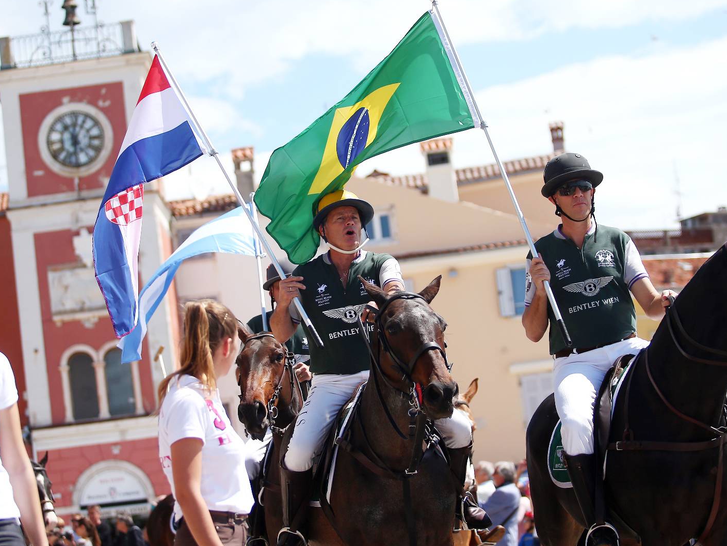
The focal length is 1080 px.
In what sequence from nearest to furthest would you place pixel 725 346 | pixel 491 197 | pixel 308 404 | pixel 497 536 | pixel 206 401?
pixel 206 401 → pixel 725 346 → pixel 308 404 → pixel 497 536 → pixel 491 197

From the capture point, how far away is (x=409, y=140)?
8391mm

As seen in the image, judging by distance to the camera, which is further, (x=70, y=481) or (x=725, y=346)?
(x=70, y=481)

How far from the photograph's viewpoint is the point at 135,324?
9.74 m

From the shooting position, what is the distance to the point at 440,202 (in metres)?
38.8

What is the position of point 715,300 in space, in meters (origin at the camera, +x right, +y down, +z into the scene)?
(2.02, 0.16, 6.28)

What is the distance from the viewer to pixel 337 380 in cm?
754

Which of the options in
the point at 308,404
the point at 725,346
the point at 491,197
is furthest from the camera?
the point at 491,197

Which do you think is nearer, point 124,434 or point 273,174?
point 273,174

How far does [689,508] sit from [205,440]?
298 cm

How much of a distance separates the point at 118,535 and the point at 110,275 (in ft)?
45.9

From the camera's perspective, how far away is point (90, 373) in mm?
38744

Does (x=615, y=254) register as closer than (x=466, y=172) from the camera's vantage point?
Yes

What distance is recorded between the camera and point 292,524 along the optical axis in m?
7.28

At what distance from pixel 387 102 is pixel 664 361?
3.20m

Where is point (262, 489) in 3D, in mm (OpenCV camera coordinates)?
(-771, 1649, 8230)

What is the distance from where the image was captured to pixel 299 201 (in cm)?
858

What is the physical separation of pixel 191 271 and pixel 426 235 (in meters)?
8.90

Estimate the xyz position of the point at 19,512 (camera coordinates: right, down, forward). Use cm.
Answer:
(-147, 103, 459)

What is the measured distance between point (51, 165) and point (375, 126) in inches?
1300

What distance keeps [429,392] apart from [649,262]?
39.8 metres

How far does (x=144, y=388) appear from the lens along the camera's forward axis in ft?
127

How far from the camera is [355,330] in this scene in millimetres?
7503
